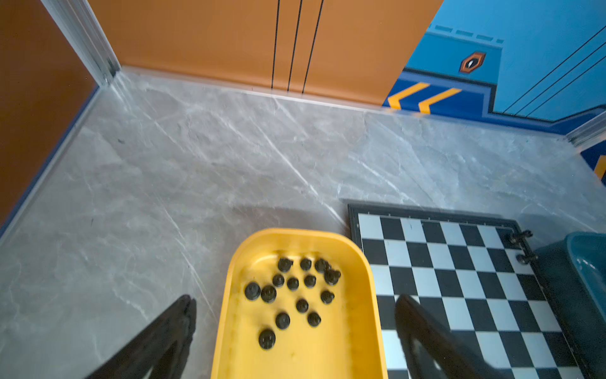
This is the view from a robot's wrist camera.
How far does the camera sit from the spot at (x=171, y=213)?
12.2 inches
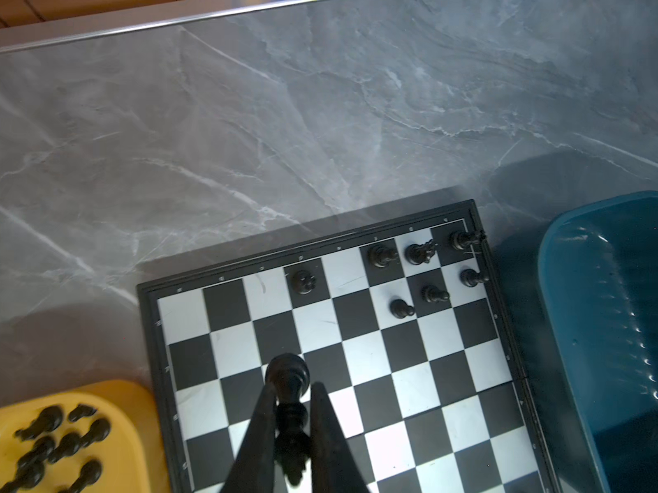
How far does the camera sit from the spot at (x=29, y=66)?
9.1 inches
